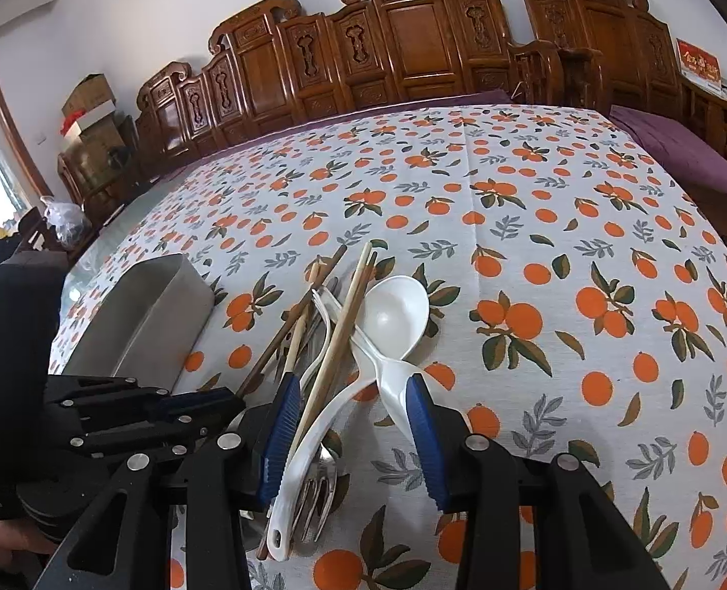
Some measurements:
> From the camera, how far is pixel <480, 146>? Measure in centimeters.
36.1 cm, roughly.
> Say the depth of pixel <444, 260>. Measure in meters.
It's roughly 0.232 m from the lens.
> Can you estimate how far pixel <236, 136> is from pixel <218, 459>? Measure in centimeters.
The distance is about 163.1 cm.
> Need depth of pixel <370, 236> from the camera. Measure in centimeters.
Around 27.6 cm.
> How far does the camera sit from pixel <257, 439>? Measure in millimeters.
79 mm from the camera.
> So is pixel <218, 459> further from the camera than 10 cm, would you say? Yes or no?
no
